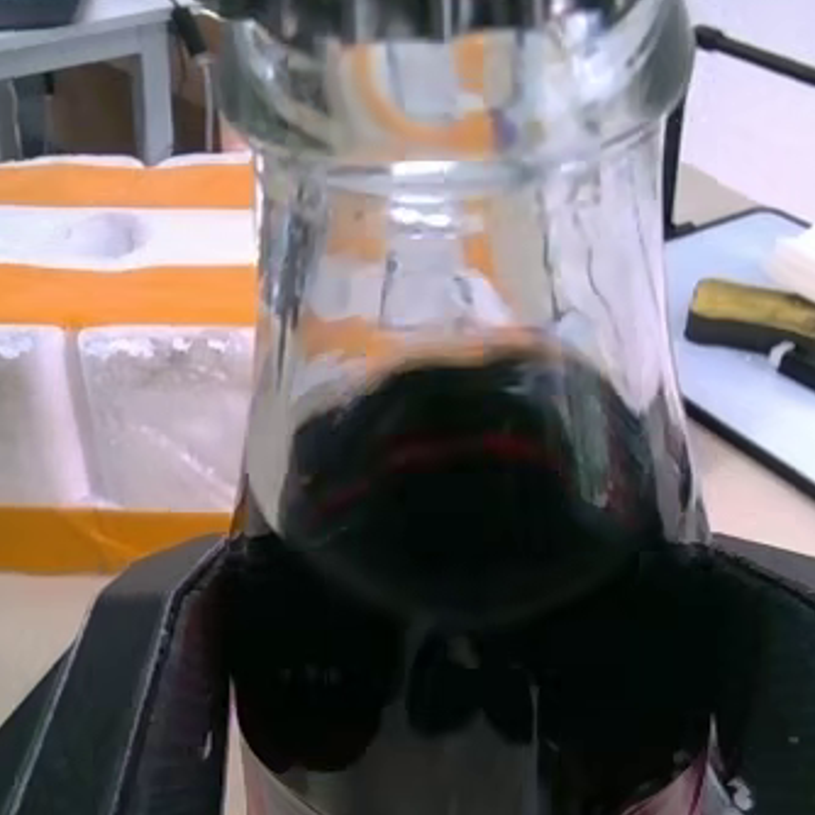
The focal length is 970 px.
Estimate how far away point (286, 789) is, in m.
0.091
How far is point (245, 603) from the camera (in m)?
0.088
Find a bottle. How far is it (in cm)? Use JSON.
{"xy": [477, 733], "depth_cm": 8.1}
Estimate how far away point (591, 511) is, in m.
0.077
